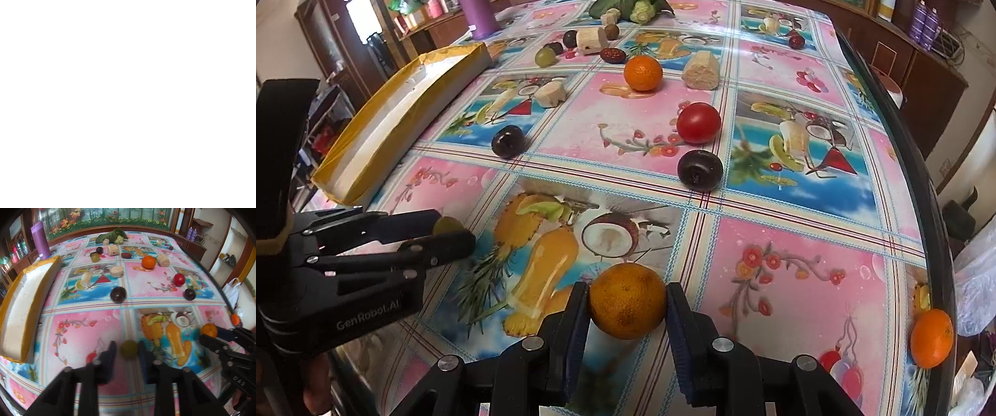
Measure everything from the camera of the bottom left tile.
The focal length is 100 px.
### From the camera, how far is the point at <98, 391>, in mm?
I'd estimate 94mm.

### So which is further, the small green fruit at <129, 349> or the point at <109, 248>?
the point at <109, 248>

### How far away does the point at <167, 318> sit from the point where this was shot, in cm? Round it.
Estimated at 15cm.

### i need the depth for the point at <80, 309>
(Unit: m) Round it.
Estimated at 0.15m.

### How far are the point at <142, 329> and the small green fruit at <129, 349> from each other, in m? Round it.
I'd say 0.04m.

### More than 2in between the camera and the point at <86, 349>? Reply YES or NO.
YES

